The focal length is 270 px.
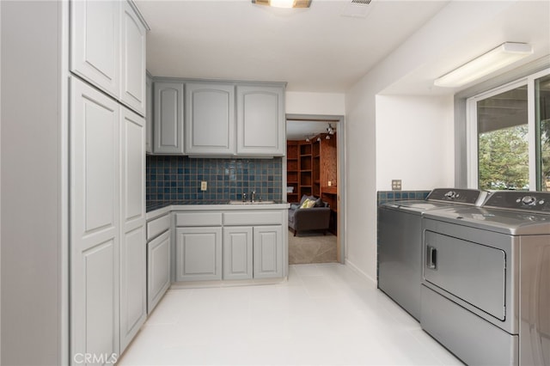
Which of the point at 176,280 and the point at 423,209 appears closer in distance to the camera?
the point at 423,209

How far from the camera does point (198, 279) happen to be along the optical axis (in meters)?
2.82

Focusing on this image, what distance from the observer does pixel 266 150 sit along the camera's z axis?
3.18 metres

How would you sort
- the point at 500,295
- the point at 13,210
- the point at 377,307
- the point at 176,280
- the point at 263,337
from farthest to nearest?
the point at 176,280 → the point at 377,307 → the point at 263,337 → the point at 500,295 → the point at 13,210

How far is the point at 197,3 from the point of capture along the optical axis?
1.78m

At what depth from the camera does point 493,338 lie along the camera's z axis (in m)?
1.42

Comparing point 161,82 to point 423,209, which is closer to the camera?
point 423,209

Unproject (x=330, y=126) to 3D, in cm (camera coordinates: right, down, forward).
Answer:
(116, -117, 556)

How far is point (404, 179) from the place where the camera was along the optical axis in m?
2.74

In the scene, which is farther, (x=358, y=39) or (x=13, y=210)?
(x=358, y=39)

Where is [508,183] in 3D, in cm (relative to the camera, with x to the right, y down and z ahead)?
(199, 0, 227)

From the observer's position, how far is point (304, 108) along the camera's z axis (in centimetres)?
359

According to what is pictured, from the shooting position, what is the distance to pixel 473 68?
6.48 feet

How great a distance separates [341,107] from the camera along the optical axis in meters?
3.64

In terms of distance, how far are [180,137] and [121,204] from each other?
1606mm

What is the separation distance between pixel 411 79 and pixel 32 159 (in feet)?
8.61

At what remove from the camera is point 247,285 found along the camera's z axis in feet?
9.53

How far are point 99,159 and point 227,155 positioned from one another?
73.5 inches

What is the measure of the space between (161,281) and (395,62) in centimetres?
292

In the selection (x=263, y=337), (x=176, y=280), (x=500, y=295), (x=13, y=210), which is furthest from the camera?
(x=176, y=280)

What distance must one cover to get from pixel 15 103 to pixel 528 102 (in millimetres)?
3173

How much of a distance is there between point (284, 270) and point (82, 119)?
93.3 inches

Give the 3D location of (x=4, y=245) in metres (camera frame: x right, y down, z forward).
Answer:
(-1.09, 0.25, 1.07)
